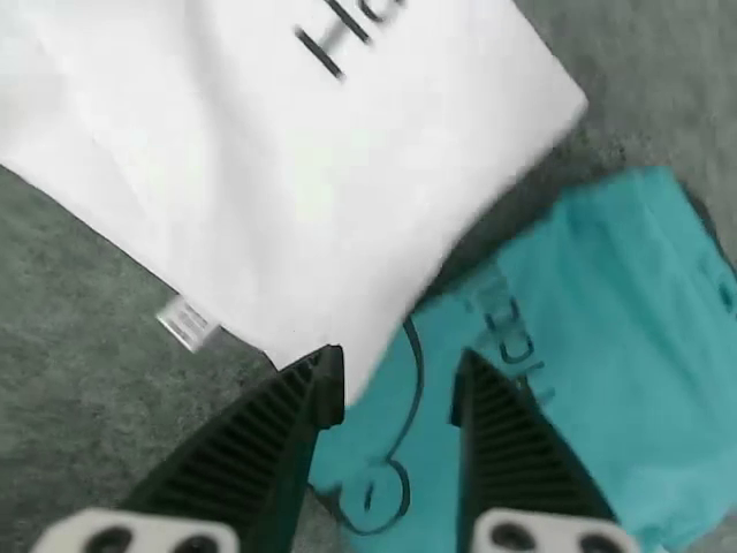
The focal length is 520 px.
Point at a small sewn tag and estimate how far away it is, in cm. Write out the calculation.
Pixel: (185, 322)
Endpoints: (169, 302), (205, 339)
Span in the image = sqrt((205 - 169)^2 + (339 - 302)^2) = 52 px
Physical span: about 1.7 cm
Distance from the camera = focal length * physical span / span in the image = 520 * 1.7 / 52 = 17.0 cm
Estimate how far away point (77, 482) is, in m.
0.180
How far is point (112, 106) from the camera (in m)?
0.155
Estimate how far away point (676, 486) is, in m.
0.204
